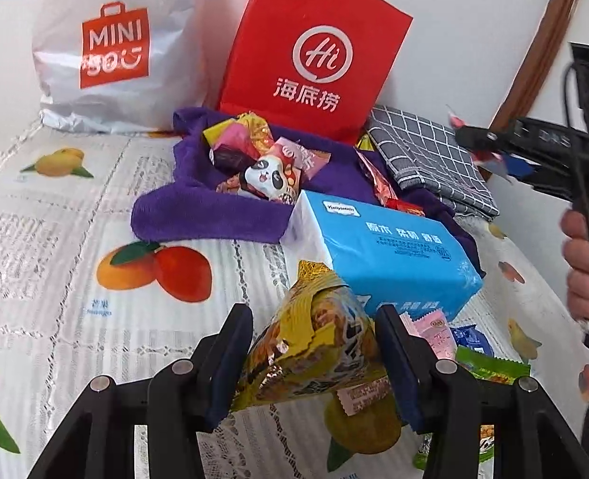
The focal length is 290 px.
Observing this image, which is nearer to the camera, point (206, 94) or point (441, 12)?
point (206, 94)

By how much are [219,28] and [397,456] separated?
54.2 centimetres

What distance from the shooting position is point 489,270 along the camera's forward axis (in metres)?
0.36

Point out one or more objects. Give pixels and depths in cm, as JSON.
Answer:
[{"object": "yellow snack bag", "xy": [313, 353], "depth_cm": 8.1}, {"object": "blue tissue pack", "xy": [389, 248], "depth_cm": 18.8}, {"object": "purple towel", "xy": [204, 215], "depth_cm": 21.1}, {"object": "panda packet", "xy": [270, 180], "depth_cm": 24.6}, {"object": "red paper bag", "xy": [313, 54], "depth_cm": 33.1}, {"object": "white MINISO bag", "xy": [118, 40], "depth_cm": 22.7}]

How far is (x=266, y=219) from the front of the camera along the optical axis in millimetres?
230

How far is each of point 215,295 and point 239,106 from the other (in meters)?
0.28

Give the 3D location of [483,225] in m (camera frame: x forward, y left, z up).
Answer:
(0.500, -0.379, 0.028)

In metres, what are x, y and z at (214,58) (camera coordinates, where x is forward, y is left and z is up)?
(0.393, 0.133, 0.288)

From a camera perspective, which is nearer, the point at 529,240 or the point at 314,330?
the point at 314,330

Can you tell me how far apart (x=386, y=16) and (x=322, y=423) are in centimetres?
46.2

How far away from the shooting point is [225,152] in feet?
0.85

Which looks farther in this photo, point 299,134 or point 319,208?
point 299,134

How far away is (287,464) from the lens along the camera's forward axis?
0.11 m

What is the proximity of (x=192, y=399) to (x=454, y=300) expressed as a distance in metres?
0.22

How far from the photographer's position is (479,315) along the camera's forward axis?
0.863ft

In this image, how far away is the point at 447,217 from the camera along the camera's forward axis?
1.164 feet

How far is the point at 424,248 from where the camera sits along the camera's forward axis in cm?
20.3

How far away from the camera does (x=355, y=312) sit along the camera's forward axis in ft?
0.30
